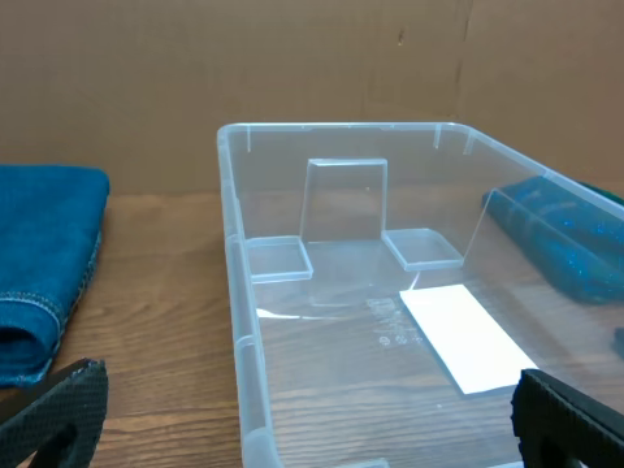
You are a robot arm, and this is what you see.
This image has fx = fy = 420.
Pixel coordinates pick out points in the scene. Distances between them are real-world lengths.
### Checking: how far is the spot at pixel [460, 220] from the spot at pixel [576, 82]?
It comes to 379 mm.

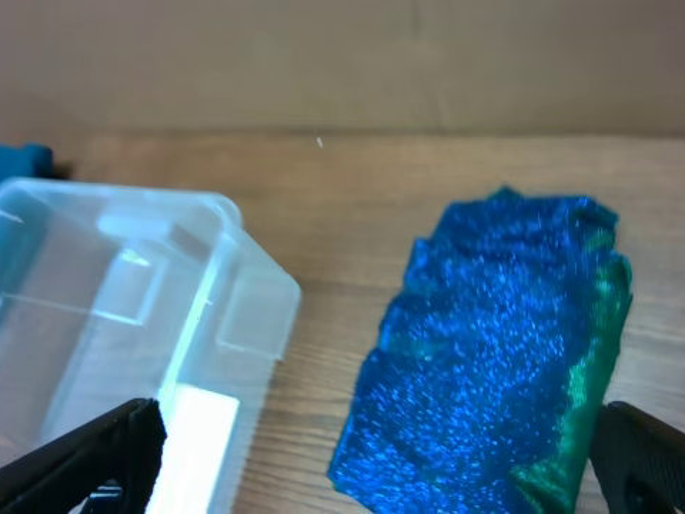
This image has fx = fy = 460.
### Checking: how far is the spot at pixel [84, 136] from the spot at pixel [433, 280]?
It comes to 572 mm.

